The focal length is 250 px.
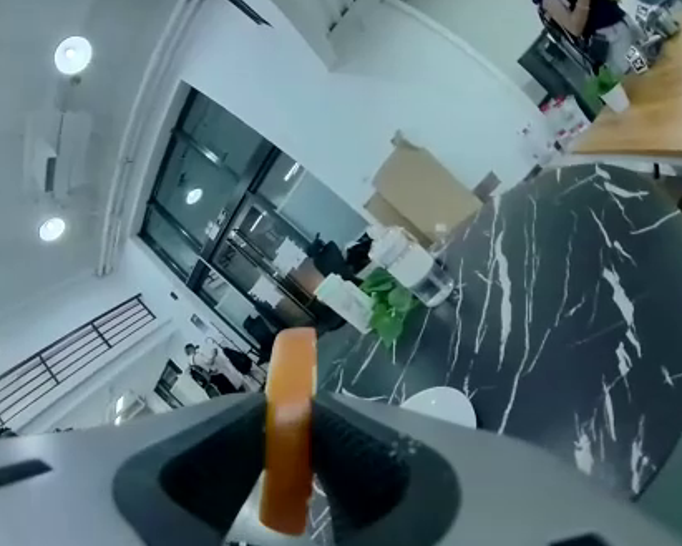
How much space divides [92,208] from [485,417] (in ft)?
20.026

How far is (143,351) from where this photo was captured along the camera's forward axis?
386.5cm

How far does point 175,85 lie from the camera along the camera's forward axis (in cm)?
284.9

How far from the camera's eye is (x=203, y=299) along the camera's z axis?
15.030 feet

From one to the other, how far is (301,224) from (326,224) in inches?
15.81

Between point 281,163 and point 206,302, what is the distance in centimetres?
313.1

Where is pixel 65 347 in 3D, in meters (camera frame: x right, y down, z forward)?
(-5.001, 1.459, 2.824)

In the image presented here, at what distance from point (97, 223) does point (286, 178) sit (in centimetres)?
431.7

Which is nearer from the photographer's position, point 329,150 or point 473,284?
point 473,284

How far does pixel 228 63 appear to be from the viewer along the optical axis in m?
2.683

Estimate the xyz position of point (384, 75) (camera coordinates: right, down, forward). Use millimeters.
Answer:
(606, -2321, 2569)

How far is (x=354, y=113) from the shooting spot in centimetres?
279.9

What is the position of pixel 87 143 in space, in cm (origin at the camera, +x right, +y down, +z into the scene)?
(-404.5, -220.5, 252.1)

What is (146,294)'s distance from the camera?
4.578 metres

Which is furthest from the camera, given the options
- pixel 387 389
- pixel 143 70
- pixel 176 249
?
pixel 176 249

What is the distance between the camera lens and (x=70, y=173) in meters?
2.520

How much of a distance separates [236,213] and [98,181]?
2925mm

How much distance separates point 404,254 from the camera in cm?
48.8

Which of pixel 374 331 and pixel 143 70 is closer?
pixel 374 331

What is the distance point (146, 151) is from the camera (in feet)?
10.812

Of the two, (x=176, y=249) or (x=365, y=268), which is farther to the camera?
(x=176, y=249)

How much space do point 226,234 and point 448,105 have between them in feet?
12.533

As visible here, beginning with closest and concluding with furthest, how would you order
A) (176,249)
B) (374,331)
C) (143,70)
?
(374,331) < (143,70) < (176,249)
